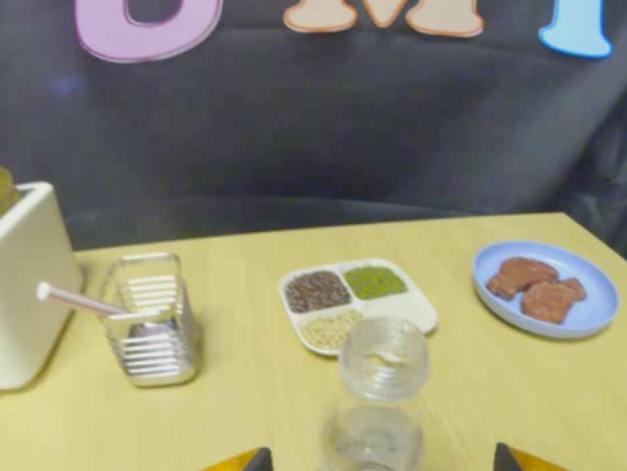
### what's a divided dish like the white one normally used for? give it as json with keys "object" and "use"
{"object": "divided dish", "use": "keeping different foods or ingredients separate"}

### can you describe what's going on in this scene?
a light wood-coloured table is set against a dark cloth backdrop with colourful letter-like cutouts along the top. on it are a wire basket, a divided white dish, a clear container and a plate of brown food, with part of a whitish container at the left edge. the tips of a gripper poke in at the bottom.

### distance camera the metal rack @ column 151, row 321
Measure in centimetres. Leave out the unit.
34.5

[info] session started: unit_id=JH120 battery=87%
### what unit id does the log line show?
JH120

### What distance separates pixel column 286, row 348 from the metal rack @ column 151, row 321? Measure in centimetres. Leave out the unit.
14.1

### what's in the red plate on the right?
the plate is blue, and it holds brown pieces that look like meat.

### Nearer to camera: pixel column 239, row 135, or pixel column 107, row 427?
pixel column 107, row 427

